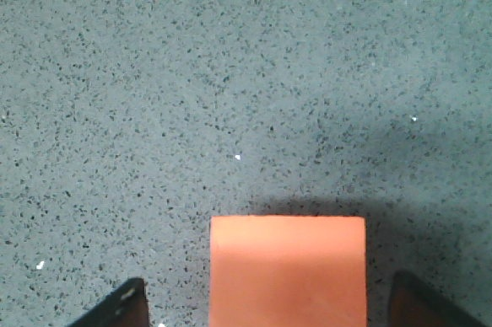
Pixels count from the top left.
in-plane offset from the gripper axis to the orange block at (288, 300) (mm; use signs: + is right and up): [4, -21]
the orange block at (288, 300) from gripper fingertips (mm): 38
